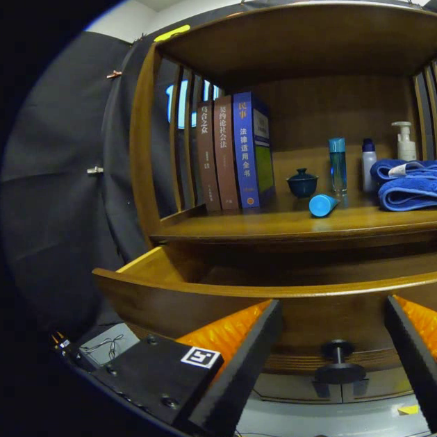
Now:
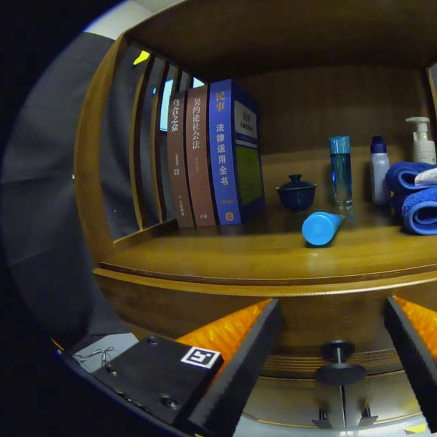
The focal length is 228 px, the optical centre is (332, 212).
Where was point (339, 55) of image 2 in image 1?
[338, 68]
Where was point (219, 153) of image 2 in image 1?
[242, 152]
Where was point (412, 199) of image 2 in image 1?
[385, 186]
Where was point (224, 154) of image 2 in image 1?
[246, 152]
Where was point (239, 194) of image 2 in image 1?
[258, 184]
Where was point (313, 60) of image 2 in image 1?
[316, 71]
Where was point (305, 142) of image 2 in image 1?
[309, 141]
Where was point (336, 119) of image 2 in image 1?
[335, 123]
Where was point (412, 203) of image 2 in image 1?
[384, 189]
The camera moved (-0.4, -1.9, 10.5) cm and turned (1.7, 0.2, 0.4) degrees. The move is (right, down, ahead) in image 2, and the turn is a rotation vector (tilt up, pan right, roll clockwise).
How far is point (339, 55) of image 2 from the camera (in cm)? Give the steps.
Same point in image 1: (338, 68)
Lens distortion: too large to triangulate
Estimated depth ≈ 38.8 cm
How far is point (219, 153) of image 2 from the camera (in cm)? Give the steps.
Same point in image 1: (242, 152)
Lens distortion: too large to triangulate
Estimated depth ≈ 31.7 cm
